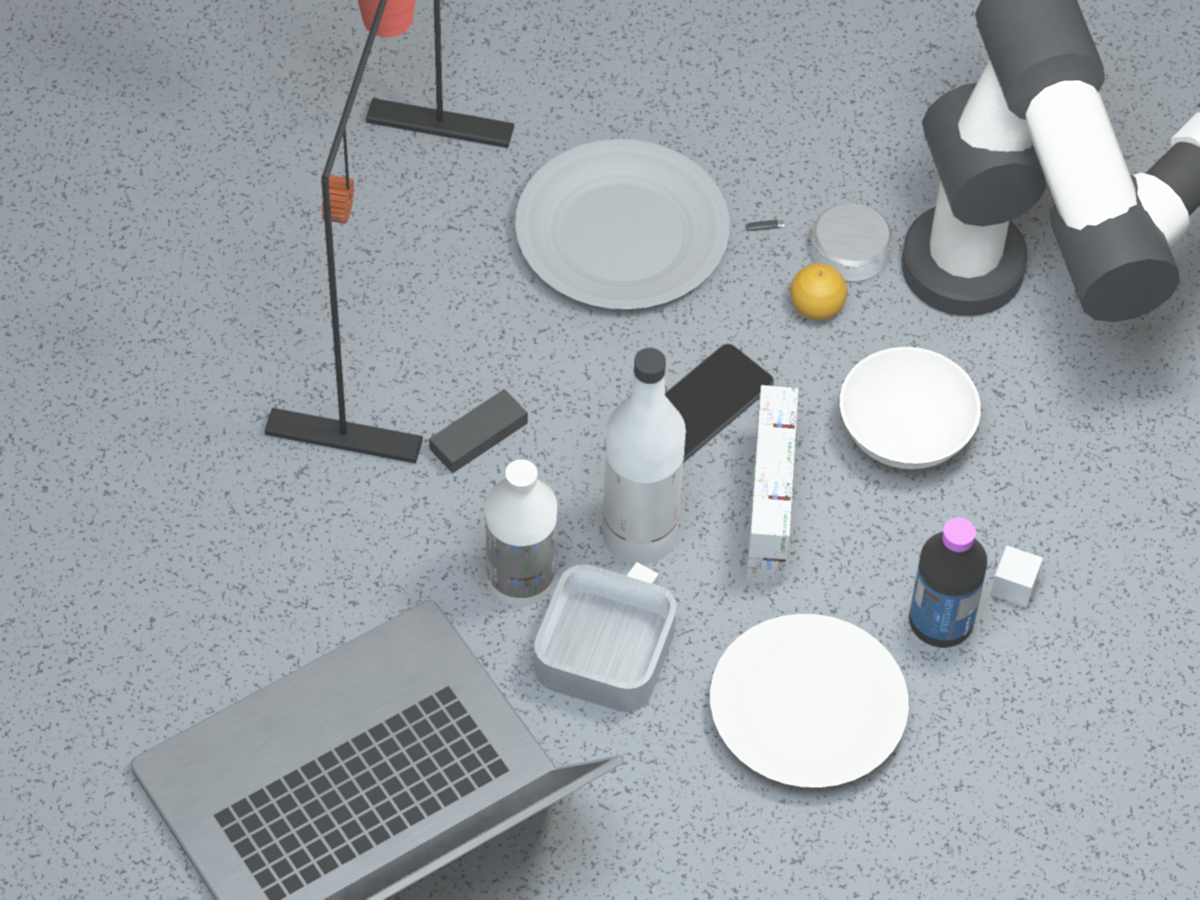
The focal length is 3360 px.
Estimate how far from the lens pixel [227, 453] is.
11.3 ft

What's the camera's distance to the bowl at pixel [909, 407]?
11.4 ft

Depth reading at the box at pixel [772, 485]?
10.9 ft

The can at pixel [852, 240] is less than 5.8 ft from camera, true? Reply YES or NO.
NO

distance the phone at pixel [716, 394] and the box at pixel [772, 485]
0.6 ft

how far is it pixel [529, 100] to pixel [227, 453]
1.8 ft

